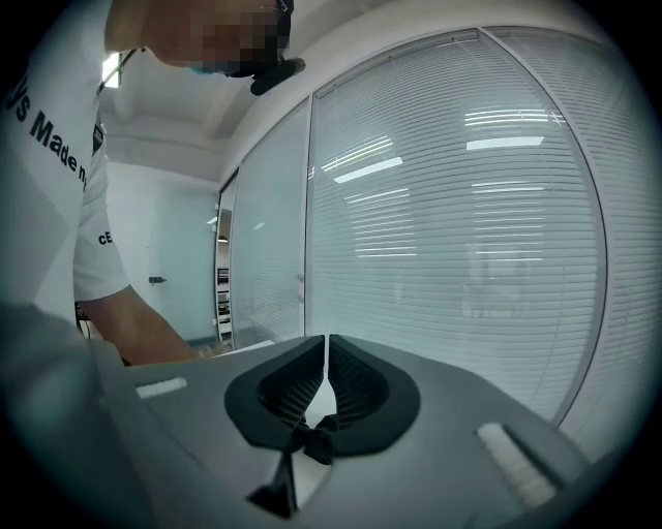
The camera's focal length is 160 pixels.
Report the point-to-point distance between pixel (365, 229) and pixel (196, 256). Answer in m.
Answer: 3.034
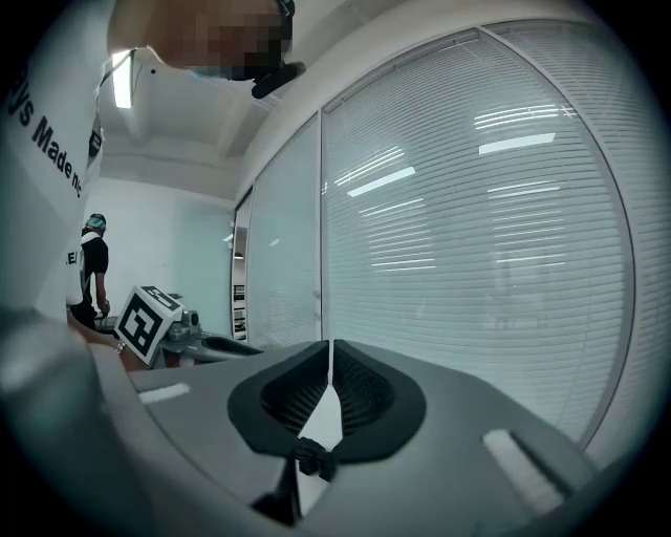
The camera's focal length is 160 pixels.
Report the point-to-point distance between pixel (472, 272) and pixel (424, 239). Answer in m.
Answer: 0.186
